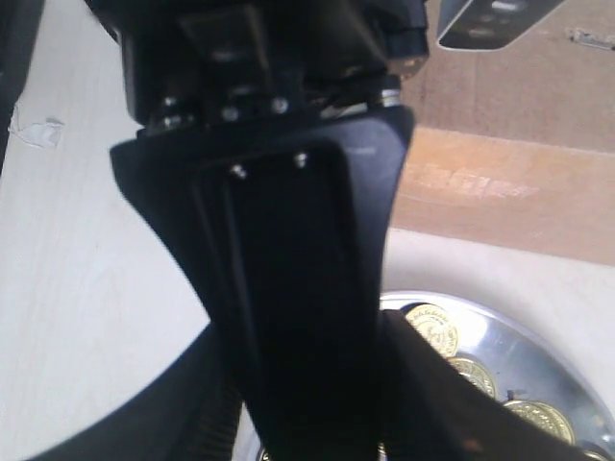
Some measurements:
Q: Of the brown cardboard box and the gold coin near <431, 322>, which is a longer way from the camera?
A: the gold coin
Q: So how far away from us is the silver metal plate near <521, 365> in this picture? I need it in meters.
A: about 0.255 meters
